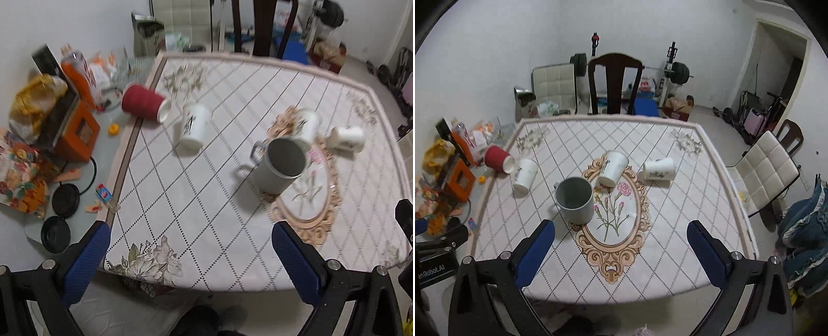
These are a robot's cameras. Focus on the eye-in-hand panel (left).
**Is the surface at (151, 150) out past 640 mm from the camera?**
no

**What's the z-distance of the red cup at (144, 102) from the camera? No need to be exact.**
about 450 mm

**distance from camera to the surface at (231, 67)? No need to be exact.**
about 608 mm

**What's the straight distance from the red cup at (144, 102) over to the grey mug at (279, 162)? No need to be exact.**
about 338 mm

**Determine whether the grey mug at (279, 162) is located at a distance greater than 200 mm from the camera.**
yes

**Estimate depth: the surface at (136, 122). No need to be exact.**
about 505 mm

